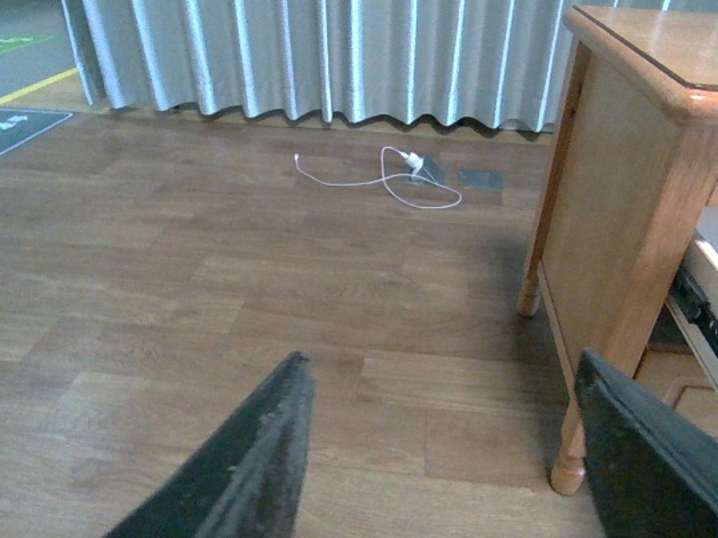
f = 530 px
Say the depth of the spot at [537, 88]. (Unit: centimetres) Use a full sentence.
From the lens, the spot at [537, 88] is about 165.1 cm away.
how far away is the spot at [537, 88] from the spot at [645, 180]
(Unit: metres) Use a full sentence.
Going straight from the spot at [645, 180] to the spot at [537, 88] covers 1.341 m.
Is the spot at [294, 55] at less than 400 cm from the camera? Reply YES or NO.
YES.
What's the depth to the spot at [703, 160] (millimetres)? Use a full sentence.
Relative to the camera, the spot at [703, 160] sits at a depth of 389 mm.
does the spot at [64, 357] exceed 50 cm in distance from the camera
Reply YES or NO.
YES.
